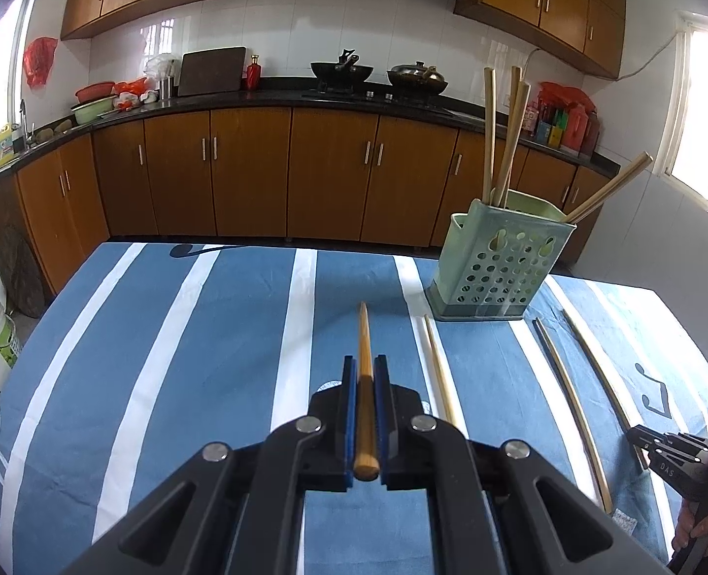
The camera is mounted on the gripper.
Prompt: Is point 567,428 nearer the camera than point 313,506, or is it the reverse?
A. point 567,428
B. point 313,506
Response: B

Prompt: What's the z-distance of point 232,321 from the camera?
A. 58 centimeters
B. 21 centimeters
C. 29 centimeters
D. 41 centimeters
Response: C

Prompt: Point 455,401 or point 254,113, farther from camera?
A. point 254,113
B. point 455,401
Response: A

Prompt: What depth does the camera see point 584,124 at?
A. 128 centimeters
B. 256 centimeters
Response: A

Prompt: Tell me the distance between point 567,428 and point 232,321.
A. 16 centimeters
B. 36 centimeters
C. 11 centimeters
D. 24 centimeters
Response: B

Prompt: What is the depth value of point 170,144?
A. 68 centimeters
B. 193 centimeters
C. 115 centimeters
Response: C

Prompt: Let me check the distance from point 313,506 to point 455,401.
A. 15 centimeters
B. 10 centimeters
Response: A

